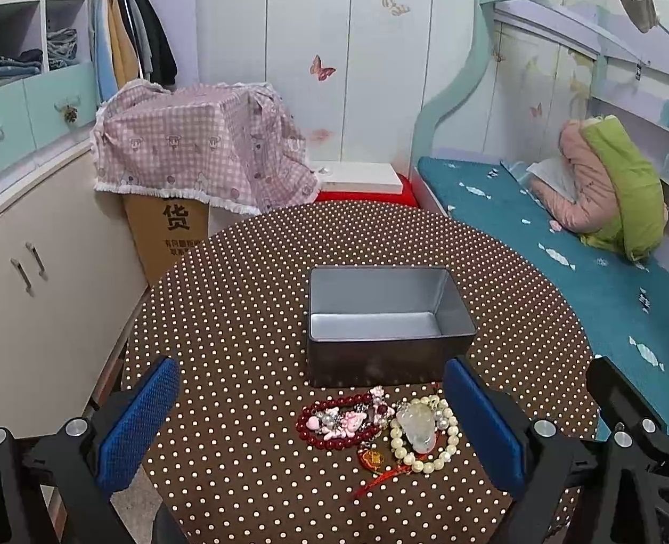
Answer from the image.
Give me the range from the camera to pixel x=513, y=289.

Approximately 41.0 centimetres.

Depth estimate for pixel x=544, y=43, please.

Approximately 120.2 centimetres.

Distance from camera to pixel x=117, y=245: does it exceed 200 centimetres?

No.

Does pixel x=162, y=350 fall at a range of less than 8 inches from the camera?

No.

